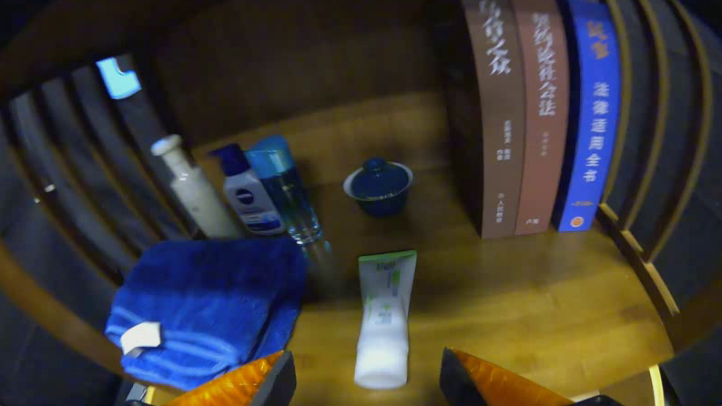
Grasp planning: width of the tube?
About 0.033 metres, judging by the image.
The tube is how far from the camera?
The tube sits about 0.205 metres away.
